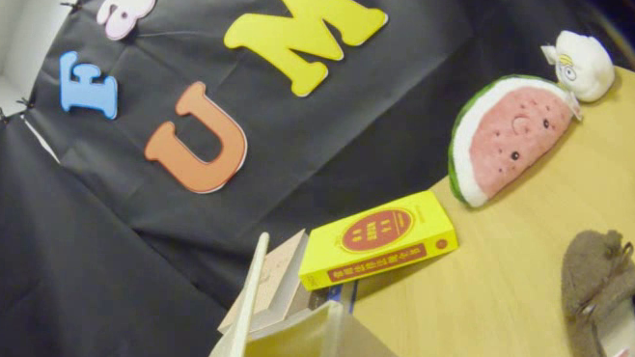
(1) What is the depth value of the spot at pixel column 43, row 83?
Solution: About 870mm from the camera.
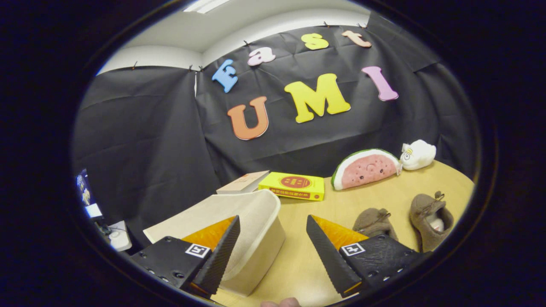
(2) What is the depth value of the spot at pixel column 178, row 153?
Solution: About 843mm from the camera.
